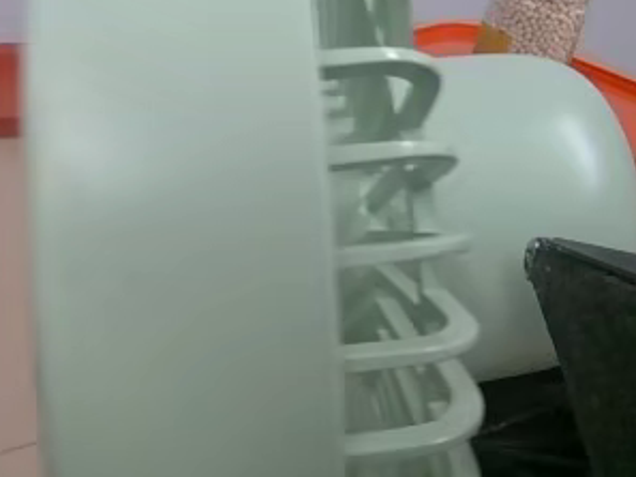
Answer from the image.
Input: depth from camera for pixel (296,330)
Write numbers in words.
Output: six centimetres
Input: From the camera's point of view, is pixel (309,321) or pixel (532,227) farther away?
Output: pixel (532,227)
Input: Could you figure out which of pixel (493,311) and pixel (223,300) is farther away?
Output: pixel (493,311)
Input: What's the length of the vector from pixel (493,311) to pixel (309,321)? Write numbers in words.
Output: six centimetres
